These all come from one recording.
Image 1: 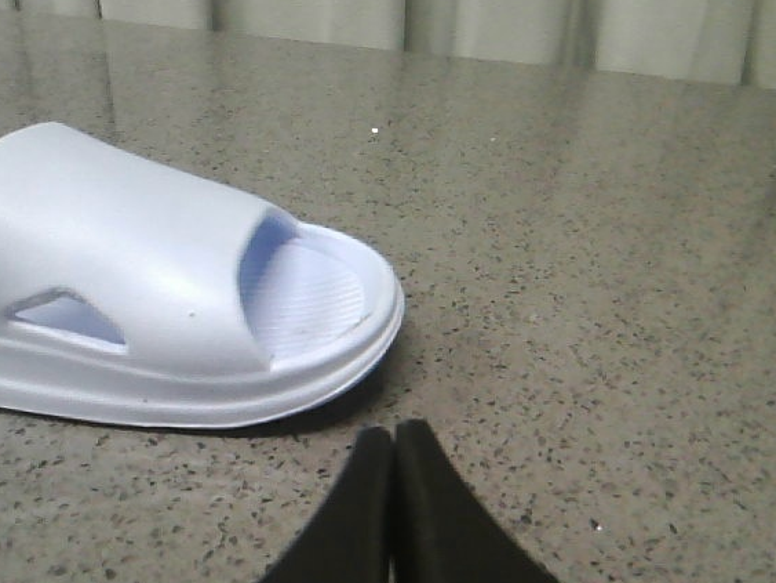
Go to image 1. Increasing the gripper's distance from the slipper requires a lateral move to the right.
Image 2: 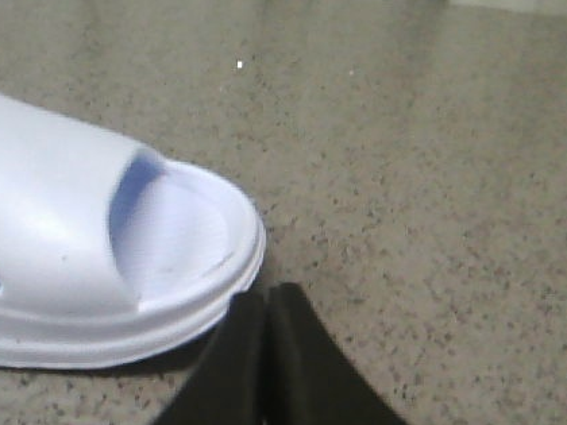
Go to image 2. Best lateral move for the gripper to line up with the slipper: left.
